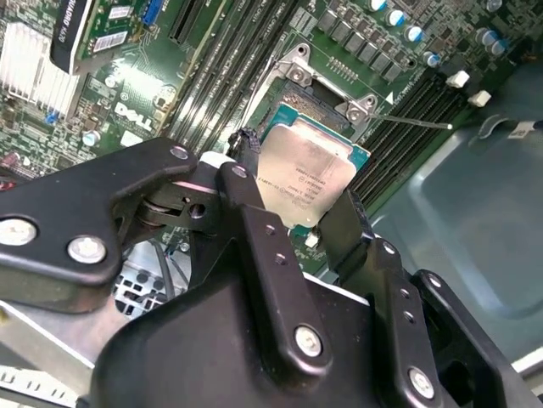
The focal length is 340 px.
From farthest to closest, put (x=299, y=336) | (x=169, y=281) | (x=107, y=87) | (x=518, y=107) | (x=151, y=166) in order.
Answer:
(x=169, y=281)
(x=107, y=87)
(x=518, y=107)
(x=151, y=166)
(x=299, y=336)

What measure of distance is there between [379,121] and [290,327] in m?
0.20

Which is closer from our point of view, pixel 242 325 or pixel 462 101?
pixel 242 325

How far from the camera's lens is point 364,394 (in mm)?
68

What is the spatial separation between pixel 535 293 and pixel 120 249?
0.16 metres

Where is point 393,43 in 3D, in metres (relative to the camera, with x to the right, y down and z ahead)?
(0.075, -0.096, 0.203)

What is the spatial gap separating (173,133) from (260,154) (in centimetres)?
11.4

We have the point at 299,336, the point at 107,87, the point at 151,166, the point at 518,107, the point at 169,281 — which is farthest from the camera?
the point at 169,281

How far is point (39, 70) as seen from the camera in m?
0.21

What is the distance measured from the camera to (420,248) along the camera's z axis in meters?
0.21

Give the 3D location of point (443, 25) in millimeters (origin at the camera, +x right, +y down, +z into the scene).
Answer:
(103, -105, 199)

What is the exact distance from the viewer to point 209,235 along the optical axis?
4.41 inches

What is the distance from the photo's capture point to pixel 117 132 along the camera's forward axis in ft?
0.78

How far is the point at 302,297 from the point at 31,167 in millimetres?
264

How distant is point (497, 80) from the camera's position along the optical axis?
214mm

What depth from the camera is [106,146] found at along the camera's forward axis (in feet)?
0.80

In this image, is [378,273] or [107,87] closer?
[378,273]

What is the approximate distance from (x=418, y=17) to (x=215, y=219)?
178 mm

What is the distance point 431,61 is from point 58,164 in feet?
0.88

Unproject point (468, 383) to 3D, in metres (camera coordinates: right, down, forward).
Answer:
(0.053, 0.049, 0.089)

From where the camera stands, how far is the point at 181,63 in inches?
8.35

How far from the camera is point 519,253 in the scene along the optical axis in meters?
0.15

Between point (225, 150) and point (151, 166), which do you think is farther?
point (225, 150)
